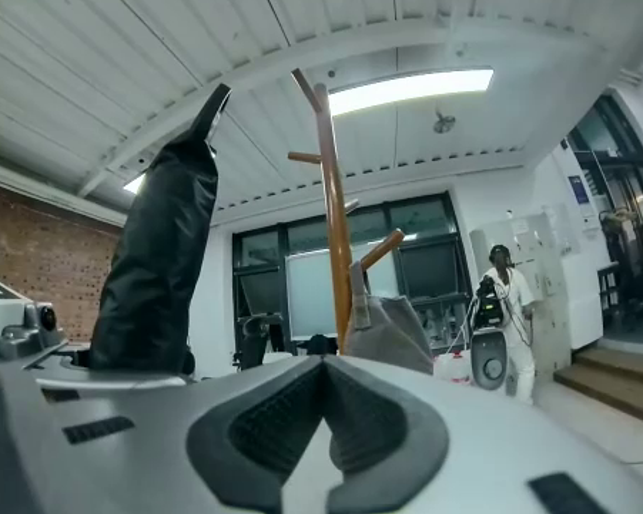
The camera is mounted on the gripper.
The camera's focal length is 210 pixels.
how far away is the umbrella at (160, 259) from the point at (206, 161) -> 0.09 metres
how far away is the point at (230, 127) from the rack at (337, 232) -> 1.93 metres
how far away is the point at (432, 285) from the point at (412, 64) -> 2.39 metres
